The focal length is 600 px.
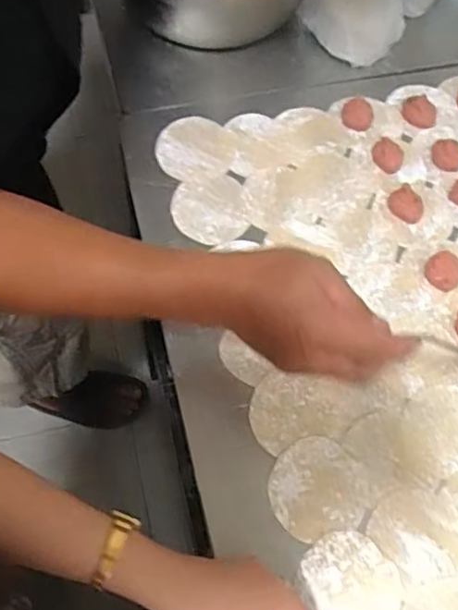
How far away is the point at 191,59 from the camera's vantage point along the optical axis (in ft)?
2.255

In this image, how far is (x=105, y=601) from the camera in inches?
38.28

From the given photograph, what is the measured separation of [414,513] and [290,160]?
36.3 cm

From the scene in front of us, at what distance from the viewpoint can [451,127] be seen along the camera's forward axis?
66.9cm

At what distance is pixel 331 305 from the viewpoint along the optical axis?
1.304 ft

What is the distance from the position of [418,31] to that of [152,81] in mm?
385

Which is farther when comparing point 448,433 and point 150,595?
point 448,433

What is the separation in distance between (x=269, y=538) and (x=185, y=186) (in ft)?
1.153

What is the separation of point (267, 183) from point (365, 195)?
102 millimetres

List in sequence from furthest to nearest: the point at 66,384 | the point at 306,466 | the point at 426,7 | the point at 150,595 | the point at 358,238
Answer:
the point at 66,384
the point at 426,7
the point at 358,238
the point at 306,466
the point at 150,595

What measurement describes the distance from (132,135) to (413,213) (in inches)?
11.90

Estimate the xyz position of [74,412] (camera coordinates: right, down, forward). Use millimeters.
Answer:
(-324, 226, 1239)

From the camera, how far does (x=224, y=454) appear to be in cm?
56.1

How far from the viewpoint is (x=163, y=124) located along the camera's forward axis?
2.109ft

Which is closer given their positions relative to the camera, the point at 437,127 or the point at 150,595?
the point at 150,595

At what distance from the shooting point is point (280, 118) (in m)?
0.659

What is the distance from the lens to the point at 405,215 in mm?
622

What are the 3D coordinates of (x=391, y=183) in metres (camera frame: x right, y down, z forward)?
(0.171, -0.128, 0.637)

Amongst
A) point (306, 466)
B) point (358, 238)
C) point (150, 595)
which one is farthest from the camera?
point (358, 238)

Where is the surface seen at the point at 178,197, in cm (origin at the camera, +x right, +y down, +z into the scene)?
(-5.2, -11.0, 60.7)

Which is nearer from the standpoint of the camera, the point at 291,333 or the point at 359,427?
the point at 291,333

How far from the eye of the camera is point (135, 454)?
123.4 cm

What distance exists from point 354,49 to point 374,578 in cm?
54.9
